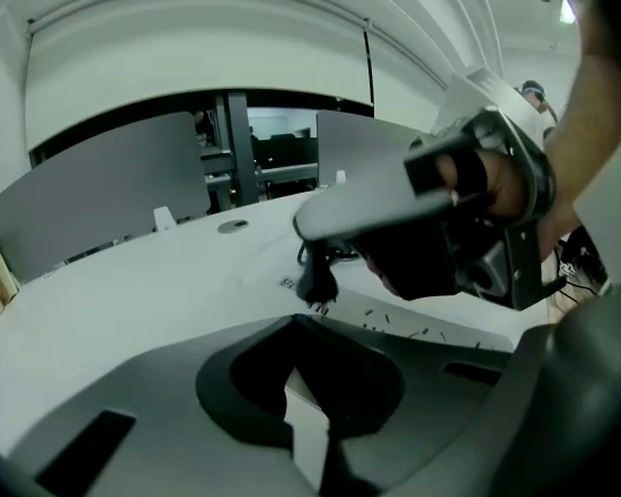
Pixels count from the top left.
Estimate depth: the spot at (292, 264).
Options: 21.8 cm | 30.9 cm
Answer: 21.8 cm
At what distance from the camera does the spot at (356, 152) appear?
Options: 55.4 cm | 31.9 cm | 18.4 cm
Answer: 55.4 cm
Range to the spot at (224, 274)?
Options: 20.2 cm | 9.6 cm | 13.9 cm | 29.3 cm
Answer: 20.2 cm
